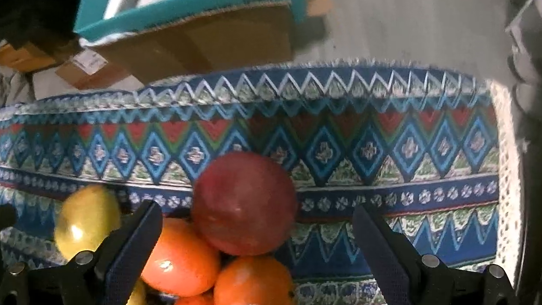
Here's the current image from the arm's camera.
The estimated width of the red apple located at 244,206 is 0.066 m.
